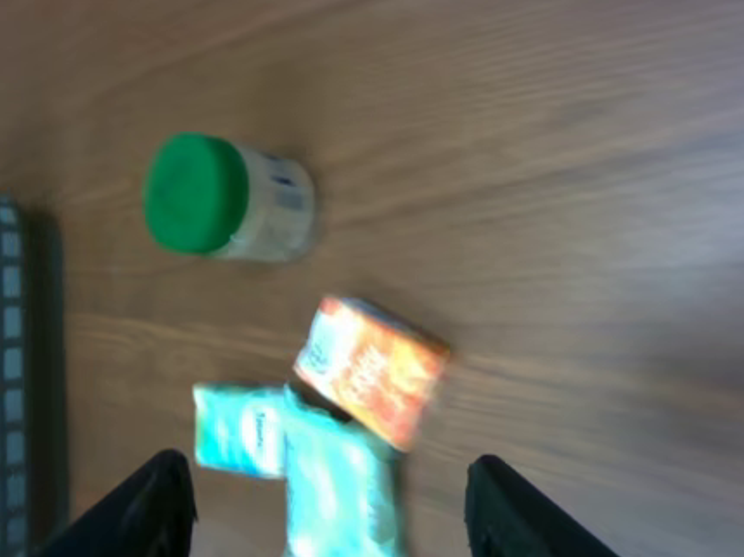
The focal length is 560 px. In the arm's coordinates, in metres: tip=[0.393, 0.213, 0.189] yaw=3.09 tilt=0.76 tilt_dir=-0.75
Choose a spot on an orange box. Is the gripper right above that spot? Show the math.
Orange box: at (371, 364)
Where the gripper would land: (593, 365)
Offset right in the image ≈ -0.103 m
Offset up in the image ≈ -0.005 m
Image right, in the arm's axes = (cos(yaw), sin(yaw)) = (cos(3.09), sin(3.09)) = (-0.999, 0.052)
Image up, in the arm's axes = (-sin(yaw), cos(yaw)) = (-0.052, -0.999)
Move = offset right × image right + offset up × image up = -0.103 × (-0.999, 0.052) + (-0.005) × (-0.052, -0.999) = (0.103, 0.000) m
Target = tip + move = (0.393, 0.213) + (0.103, 0.000) = (0.496, 0.213) m
Distance to move = √(0.103² + 0.000²) = 0.103 m
Lined up (within 0.02 m)? 0.103 ≥ 0.02, so no
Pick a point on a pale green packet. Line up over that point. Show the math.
Pale green packet: at (345, 552)
Where the gripper would land: (593, 365)
Offset right in the image ≈ -0.121 m
Offset up in the image ≈ -0.108 m
Image right, in the arm's axes = (cos(yaw), sin(yaw)) = (cos(3.09), sin(3.09)) = (-0.999, 0.052)
Image up, in the arm's axes = (-sin(yaw), cos(yaw)) = (-0.052, -0.999)
Move = offset right × image right + offset up × image up = -0.121 × (-0.999, 0.052) + (-0.108) × (-0.052, -0.999) = (0.126, 0.102) m
Target = tip + move = (0.393, 0.213) + (0.126, 0.102) = (0.519, 0.315) m
Distance to move = √(0.126² + 0.102²) = 0.162 m
Lined up before moving (within 0.02 m)? 0.162 ≥ 0.02, so no
